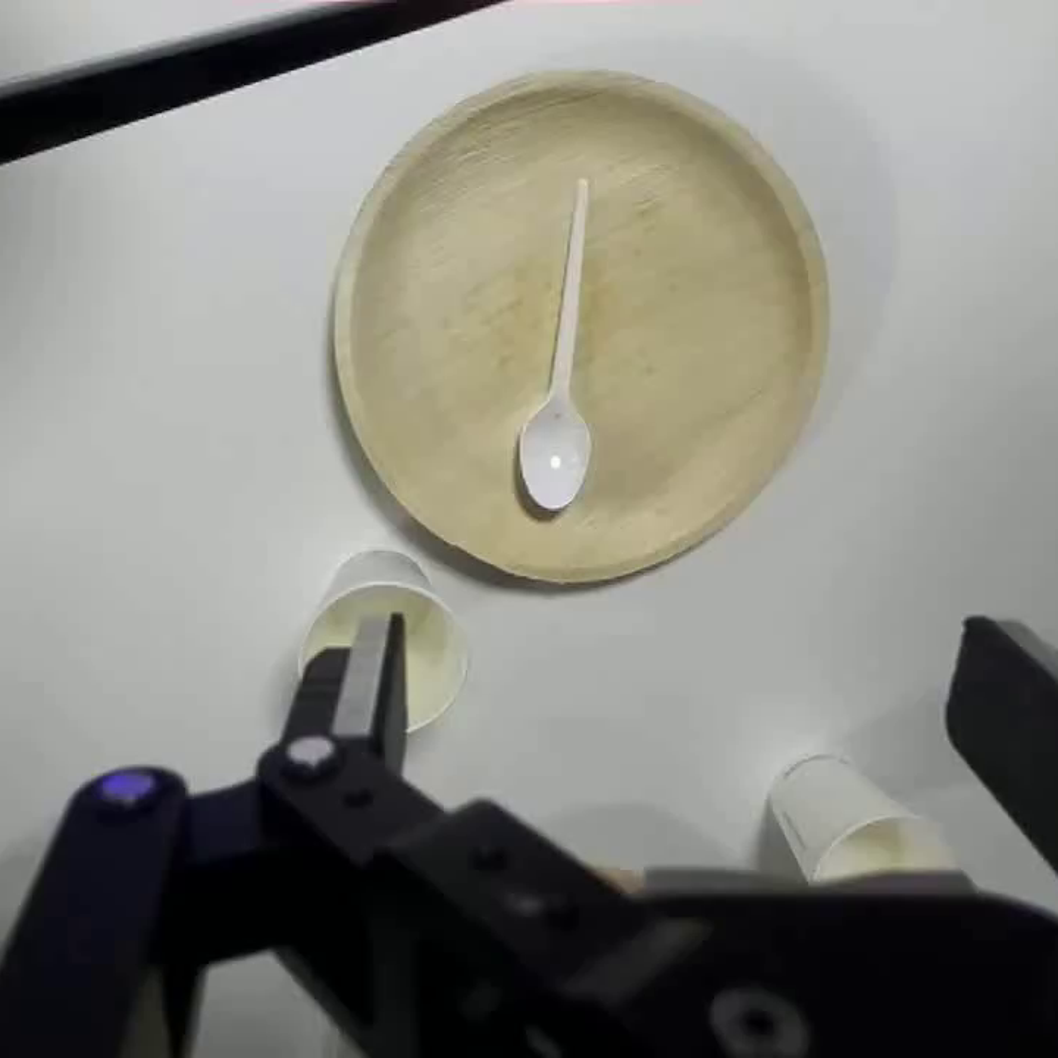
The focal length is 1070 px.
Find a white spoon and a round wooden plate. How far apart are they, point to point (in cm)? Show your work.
White spoon: at (553, 443), depth ~ 55.0 cm
Round wooden plate: at (703, 269), depth ~ 53.7 cm
Gap in the image plane ~ 11.3 cm
Depth gap = 55.0 - 53.7 = 1.3 cm
Distance = sqrt(gap in the image plane**2 + depth gap**2) = sqrt(11.3**2 + 1.3**2) = 11.4 cm
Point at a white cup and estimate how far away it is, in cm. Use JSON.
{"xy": [382, 585], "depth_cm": 52.8}
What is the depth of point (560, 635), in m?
0.594
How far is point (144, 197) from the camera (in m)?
0.495
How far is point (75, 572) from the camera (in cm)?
54.2
